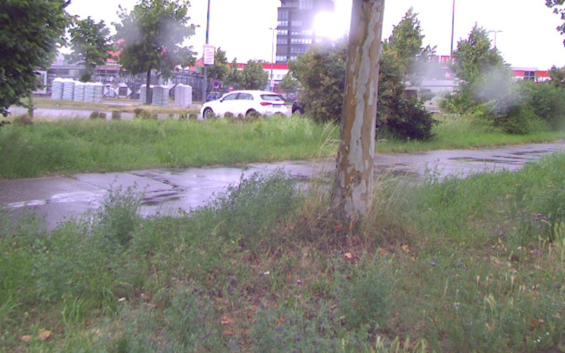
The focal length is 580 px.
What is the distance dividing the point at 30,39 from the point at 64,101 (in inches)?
1139

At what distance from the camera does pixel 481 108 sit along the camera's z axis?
22404 millimetres

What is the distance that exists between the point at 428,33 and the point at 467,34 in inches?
251

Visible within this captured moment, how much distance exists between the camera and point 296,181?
19.5ft

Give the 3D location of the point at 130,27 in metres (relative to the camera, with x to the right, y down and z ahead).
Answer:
(-9.48, -8.86, 34.88)

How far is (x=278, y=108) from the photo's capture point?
24.4 m

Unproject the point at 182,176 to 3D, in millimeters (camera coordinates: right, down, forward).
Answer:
(-1670, -3, 9698)

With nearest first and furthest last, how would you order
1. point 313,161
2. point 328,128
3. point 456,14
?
point 313,161 → point 328,128 → point 456,14

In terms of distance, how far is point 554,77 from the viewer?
29.8m

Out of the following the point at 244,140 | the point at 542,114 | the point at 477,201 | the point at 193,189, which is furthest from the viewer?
the point at 542,114

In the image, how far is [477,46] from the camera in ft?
126

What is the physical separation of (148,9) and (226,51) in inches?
698

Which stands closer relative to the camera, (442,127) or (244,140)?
(244,140)

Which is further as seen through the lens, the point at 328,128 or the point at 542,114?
the point at 542,114

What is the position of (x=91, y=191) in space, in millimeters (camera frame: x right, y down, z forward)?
(-2681, 210, 8030)

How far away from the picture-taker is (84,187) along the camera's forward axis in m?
8.37

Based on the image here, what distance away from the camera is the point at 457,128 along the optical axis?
21.4 metres

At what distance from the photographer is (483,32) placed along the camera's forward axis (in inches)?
1493

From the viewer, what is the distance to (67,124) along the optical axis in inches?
613

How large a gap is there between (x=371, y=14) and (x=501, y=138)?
56.4 feet

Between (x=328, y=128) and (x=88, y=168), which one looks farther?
(x=328, y=128)

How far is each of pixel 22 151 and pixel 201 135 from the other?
18.2 ft

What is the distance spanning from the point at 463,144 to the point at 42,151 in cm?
1323
